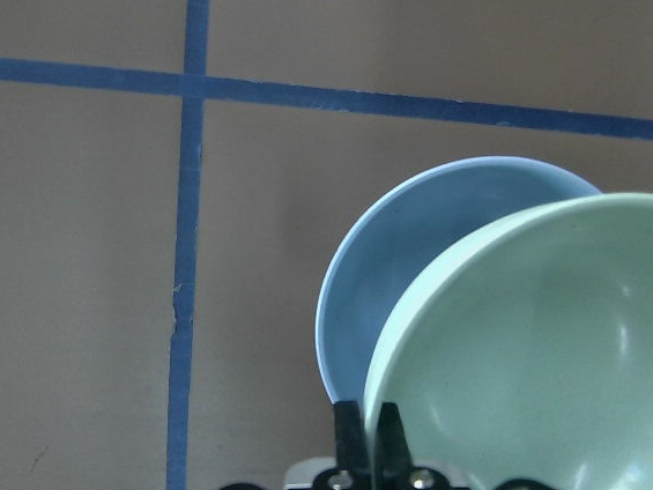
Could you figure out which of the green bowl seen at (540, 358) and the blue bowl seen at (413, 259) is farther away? It's the blue bowl.
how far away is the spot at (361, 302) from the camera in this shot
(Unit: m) The camera is 0.247 m from the spot at (361, 302).
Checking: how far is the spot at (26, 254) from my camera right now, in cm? Approximately 25.2 cm.
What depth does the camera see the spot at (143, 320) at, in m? Somewhere near 0.261 m.
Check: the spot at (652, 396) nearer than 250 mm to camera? yes
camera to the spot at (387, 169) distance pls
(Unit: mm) Maybe 254 mm.
